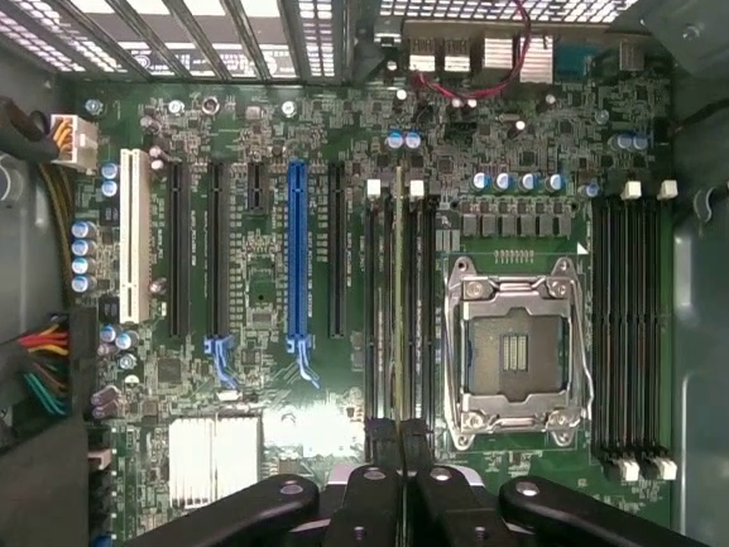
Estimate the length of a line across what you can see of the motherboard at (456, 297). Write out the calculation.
Real size ~ 30.8 cm
Edges: (97, 308), (670, 292)
Size in pixels = sqrt((670 - 97)**2 + (308 - 292)**2) = 573 px
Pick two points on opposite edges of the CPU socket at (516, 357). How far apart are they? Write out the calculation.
Real size ~ 8.3 cm
Edges: (513, 276), (519, 431)
Size in pixels = sqrt((519 - 513)**2 + (431 - 276)**2) = 155 px
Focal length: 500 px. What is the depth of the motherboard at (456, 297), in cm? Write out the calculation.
Distance from the camera = focal length * real size / size in pixels = 500 * 30.8 / 573 = 26.9 cm
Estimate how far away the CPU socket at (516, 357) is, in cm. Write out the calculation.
Distance from the camera = focal length * real size / size in pixels = 500 * 8.3 / 155 = 26.8 cm
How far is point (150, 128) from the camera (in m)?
0.256
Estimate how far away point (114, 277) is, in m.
0.257
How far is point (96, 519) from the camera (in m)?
0.250
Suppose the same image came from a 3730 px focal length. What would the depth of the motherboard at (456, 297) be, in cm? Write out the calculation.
Distance from the camera = focal length * real size / size in pixels = 3730 * 30.8 / 573 = 200.5 cm
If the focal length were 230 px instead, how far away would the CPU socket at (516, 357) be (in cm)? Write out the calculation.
Distance from the camera = focal length * real size / size in pixels = 230 * 8.3 / 155 = 12.3 cm
